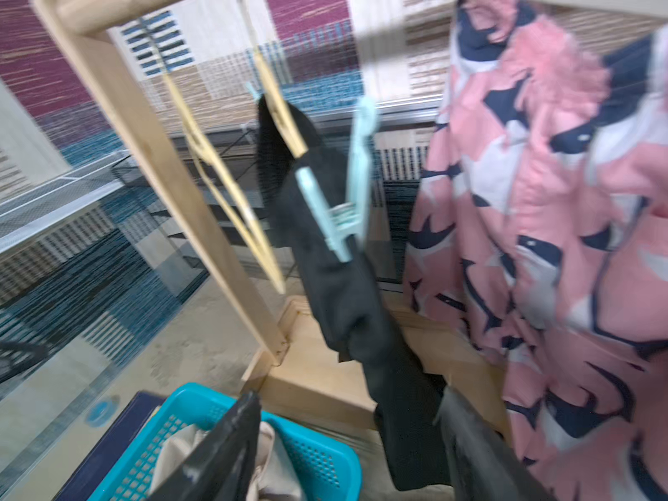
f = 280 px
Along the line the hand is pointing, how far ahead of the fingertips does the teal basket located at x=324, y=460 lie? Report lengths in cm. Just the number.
16.0

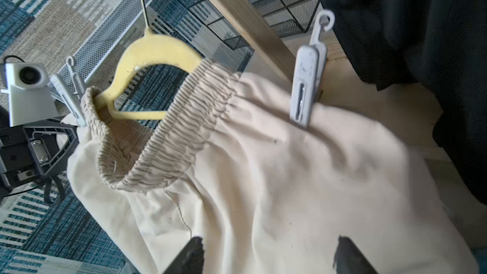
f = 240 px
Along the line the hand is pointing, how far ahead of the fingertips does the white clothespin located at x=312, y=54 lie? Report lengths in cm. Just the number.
8.4

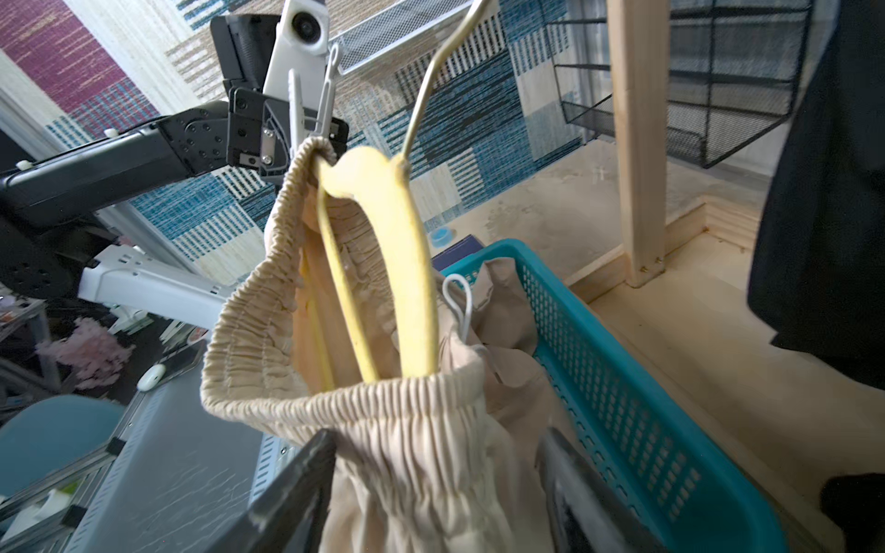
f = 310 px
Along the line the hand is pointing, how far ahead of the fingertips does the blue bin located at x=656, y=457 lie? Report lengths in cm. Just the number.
9.5

